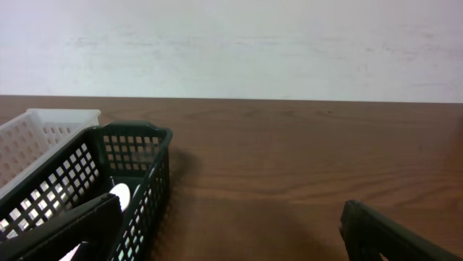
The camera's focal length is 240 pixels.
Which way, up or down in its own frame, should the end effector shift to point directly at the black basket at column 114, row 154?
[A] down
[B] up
[A] down
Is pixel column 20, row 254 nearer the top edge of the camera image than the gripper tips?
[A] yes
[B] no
[B] no
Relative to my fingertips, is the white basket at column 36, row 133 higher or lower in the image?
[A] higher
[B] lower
[A] higher
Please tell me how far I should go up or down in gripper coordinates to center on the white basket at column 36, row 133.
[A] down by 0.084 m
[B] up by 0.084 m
[A] down by 0.084 m
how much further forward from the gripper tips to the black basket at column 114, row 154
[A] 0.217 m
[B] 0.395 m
[A] 0.217 m
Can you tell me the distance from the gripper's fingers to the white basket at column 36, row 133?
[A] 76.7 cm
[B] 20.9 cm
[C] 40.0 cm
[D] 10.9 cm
[C] 40.0 cm
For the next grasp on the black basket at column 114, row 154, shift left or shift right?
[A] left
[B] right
[A] left
